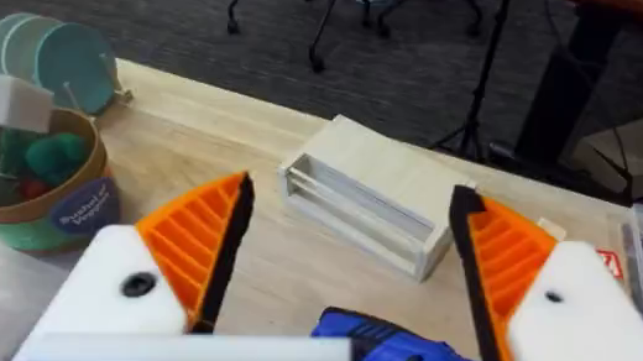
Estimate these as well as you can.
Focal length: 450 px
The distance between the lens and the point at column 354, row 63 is 2.19 metres.
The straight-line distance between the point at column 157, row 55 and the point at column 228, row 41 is 0.35 metres.
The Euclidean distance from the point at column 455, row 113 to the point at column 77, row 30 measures 1.64 metres.
